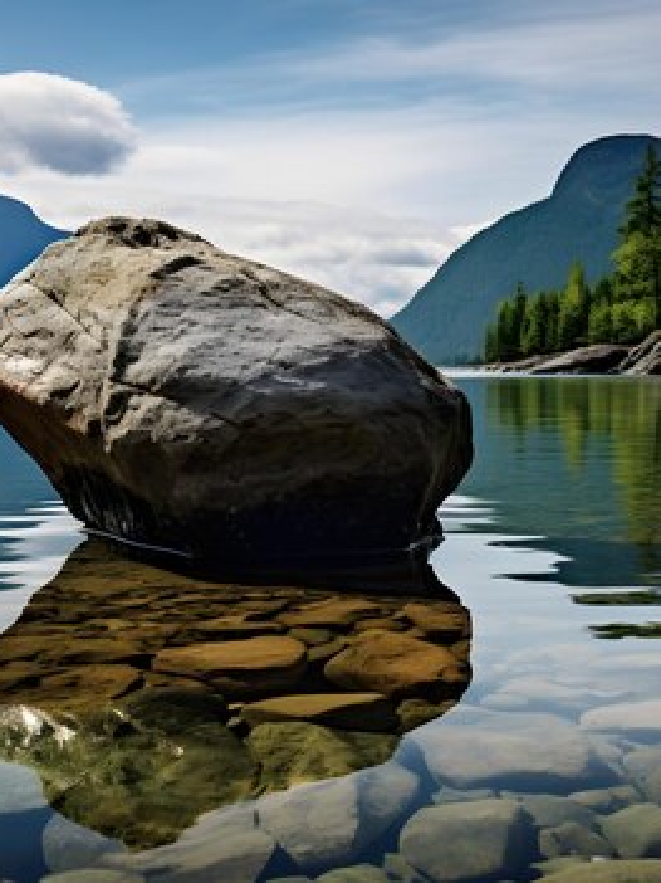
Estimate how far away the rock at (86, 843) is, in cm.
341.6
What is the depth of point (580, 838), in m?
3.471
